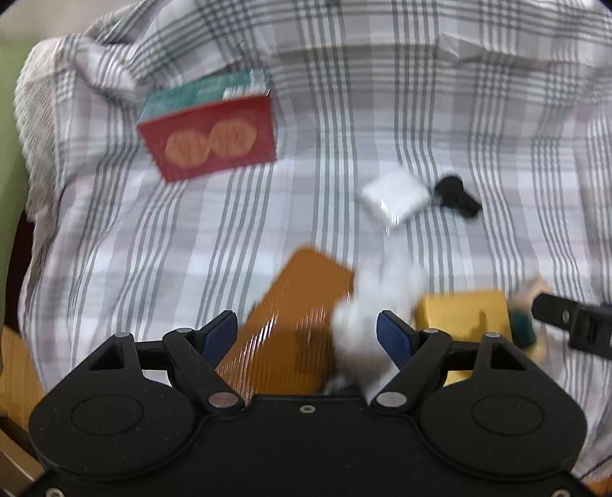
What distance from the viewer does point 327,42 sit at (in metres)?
0.23

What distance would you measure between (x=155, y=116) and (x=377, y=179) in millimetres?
243

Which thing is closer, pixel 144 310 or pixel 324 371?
pixel 324 371

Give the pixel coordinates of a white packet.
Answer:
(396, 197)

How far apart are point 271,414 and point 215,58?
0.34m

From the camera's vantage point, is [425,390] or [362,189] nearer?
[425,390]

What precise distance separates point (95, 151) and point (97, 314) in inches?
7.22

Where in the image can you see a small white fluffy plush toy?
[377,301]

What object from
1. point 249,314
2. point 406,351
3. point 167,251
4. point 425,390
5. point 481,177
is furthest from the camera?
point 481,177

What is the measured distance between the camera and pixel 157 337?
0.752 ft

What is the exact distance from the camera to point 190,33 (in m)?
0.22

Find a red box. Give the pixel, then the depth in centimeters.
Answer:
(214,143), 27.0 centimeters

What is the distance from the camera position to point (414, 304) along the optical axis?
0.21m

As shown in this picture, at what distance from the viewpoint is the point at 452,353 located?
8.3 cm

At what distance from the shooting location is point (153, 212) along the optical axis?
280 mm

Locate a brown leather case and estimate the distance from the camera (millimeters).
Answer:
(294, 325), 219 millimeters

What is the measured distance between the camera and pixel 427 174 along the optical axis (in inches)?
11.89

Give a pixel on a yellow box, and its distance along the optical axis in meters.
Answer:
[465,319], 0.201 meters

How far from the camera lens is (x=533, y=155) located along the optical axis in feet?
0.89

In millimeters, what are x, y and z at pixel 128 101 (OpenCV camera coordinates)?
(-214, -174, 257)

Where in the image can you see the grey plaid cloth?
[344,126]

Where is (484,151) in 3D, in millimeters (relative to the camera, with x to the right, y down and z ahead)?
(222, -122, 298)

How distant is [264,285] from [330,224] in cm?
8.7
